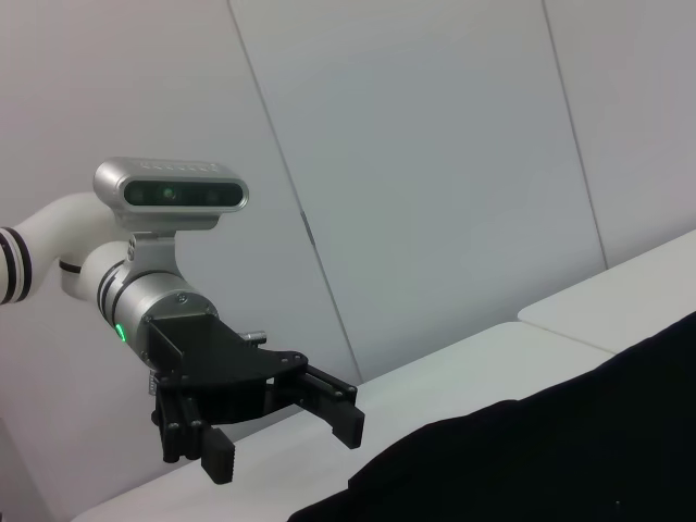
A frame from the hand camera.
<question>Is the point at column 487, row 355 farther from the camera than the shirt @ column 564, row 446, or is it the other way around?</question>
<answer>point at column 487, row 355</answer>
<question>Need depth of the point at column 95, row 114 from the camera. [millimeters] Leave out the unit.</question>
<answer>771</answer>
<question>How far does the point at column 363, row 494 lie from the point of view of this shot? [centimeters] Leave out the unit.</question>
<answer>58.8</answer>
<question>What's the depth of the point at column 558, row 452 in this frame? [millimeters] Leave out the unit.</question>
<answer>552</answer>
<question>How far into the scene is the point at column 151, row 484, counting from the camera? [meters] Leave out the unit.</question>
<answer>0.779</answer>
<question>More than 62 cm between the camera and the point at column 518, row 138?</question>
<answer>Yes.</answer>
